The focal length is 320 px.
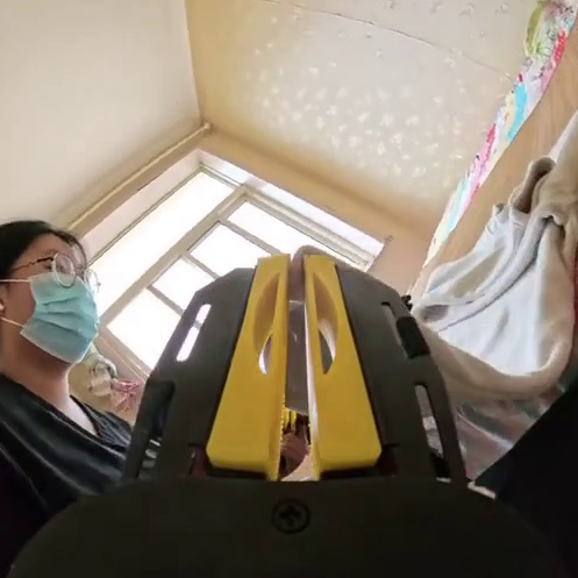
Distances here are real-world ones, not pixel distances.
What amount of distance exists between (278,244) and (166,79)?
205.5 centimetres

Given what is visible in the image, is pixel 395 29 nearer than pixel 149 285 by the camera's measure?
Yes

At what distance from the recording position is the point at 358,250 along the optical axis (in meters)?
3.060

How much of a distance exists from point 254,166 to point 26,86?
2.326 m

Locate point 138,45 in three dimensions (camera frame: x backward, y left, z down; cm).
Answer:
(-219.2, 135.6, -213.9)

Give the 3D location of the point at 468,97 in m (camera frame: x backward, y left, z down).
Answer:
(-1.740, -1.218, -1.270)

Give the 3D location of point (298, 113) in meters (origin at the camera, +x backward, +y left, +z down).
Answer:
(-2.644, -0.084, -1.575)

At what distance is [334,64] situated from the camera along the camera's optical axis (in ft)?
6.808

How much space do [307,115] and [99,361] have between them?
110.67 inches

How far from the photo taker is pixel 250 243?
10.441 feet

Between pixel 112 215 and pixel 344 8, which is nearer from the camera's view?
pixel 344 8

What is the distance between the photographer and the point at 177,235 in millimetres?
3358

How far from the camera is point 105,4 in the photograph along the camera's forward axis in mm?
1661

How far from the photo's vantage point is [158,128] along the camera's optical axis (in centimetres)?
307.4

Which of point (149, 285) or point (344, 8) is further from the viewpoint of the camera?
point (149, 285)

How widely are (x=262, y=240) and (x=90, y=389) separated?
212.2 centimetres

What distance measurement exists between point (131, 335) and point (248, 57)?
2.793 m

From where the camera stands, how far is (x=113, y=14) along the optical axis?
178.0 centimetres

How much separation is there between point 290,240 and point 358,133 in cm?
121.2

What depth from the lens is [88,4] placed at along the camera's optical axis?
156.4 centimetres

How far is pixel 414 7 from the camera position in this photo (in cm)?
143.4
